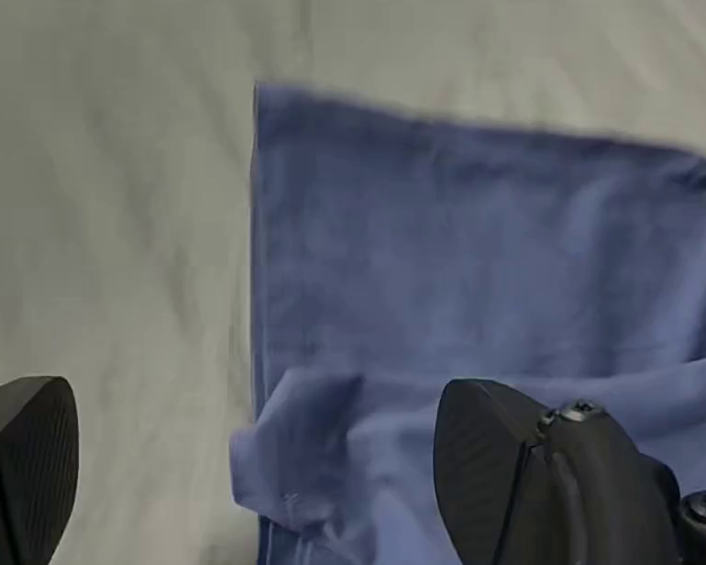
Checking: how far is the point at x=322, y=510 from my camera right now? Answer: I'd say 16.5 centimetres.
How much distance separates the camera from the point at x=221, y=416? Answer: I'd say 17.7 centimetres.
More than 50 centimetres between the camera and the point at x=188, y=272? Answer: no
